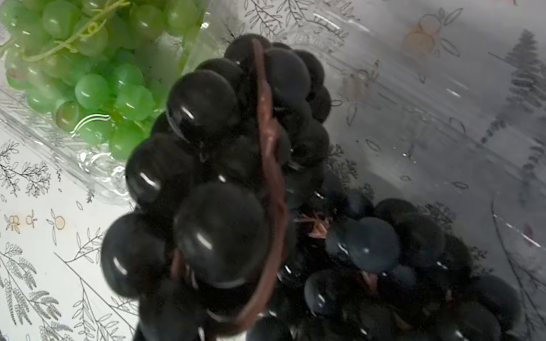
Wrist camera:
Prompt: How much distance separates the camera from the point at [361, 155] in centimeters? Round it.
Response: 28 cm

Prompt: Which one is closer to the lens, the point at [55, 217] or the point at [93, 52], in this image?
Response: The point at [93, 52]

Prompt: How far is the point at [406, 73] to the point at [532, 281] in centimeters? Round it.
Response: 11 cm

Prompt: The point at [75, 210] vs the point at [103, 108]: is the first one nearer the camera? (Y/N)
Response: N

